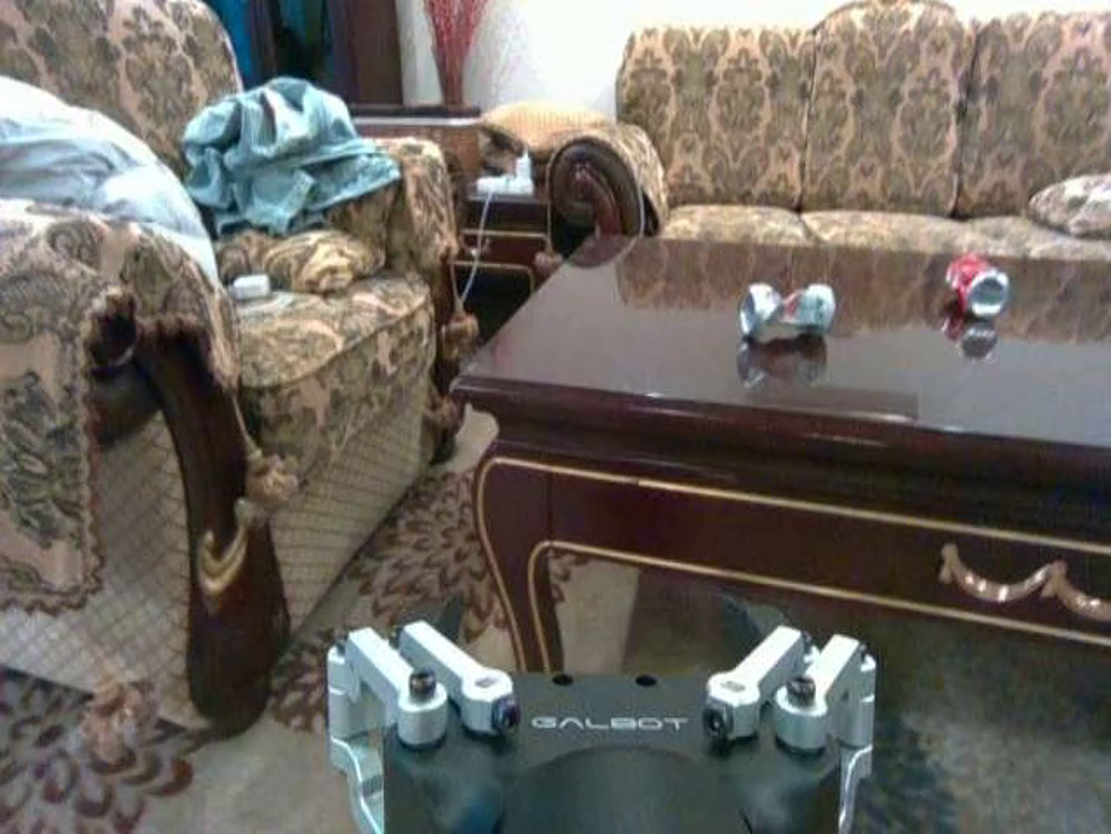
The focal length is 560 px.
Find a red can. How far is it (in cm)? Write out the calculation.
Position in the image: (981, 287)
Edge pixels: (948, 285), (1007, 285)
Size in the image = 1007 − 948 = 59 px
Actual size ≈ 9.7 cm
Distance from the camera = focal length × actual size ÷ size in the image = 560 × 9.7 ÷ 59 = 92.1 cm
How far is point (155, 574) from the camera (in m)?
0.845
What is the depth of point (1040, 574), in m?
0.640
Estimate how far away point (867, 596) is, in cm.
69.7
